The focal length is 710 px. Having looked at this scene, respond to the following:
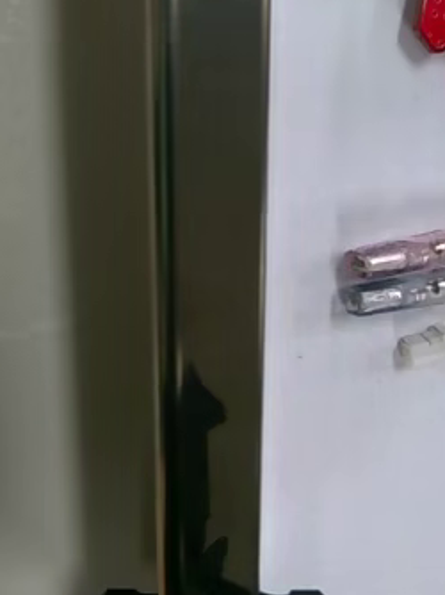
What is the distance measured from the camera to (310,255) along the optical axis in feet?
0.39

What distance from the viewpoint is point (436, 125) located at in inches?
4.72

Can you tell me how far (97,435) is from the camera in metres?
0.11

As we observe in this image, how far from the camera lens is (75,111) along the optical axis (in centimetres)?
9.2

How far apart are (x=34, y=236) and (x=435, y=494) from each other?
9.5 centimetres

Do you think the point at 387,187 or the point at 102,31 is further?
the point at 387,187

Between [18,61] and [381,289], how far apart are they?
0.226 feet

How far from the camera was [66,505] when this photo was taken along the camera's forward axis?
107 mm

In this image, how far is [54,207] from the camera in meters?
0.10

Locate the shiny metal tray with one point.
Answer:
(209,59)

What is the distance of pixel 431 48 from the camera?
0.11m

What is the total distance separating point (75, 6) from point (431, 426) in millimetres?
99

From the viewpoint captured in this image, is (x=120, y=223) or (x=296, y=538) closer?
(x=120, y=223)

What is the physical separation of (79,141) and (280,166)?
0.110ft

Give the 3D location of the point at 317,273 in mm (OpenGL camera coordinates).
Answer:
(16, 4, -119)

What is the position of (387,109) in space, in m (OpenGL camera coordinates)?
(0.027, 0.031, -0.115)

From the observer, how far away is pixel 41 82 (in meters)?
0.09
